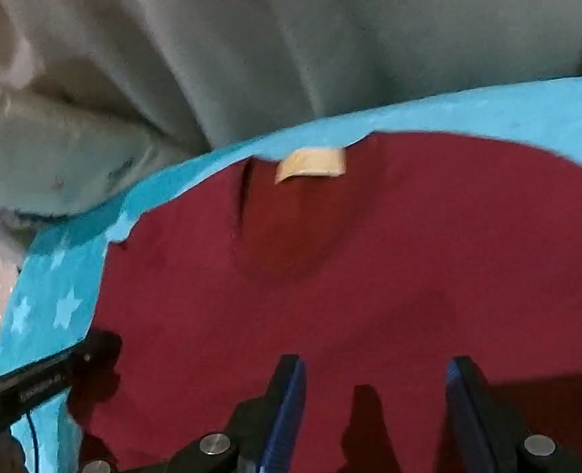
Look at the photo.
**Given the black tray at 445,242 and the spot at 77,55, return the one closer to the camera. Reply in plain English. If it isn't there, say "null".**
null

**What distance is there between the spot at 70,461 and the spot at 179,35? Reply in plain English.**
Roughly 0.352 meters.

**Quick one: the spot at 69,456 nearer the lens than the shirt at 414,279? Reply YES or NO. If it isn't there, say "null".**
NO

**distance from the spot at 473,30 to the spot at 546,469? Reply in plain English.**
The distance is about 0.272 meters.

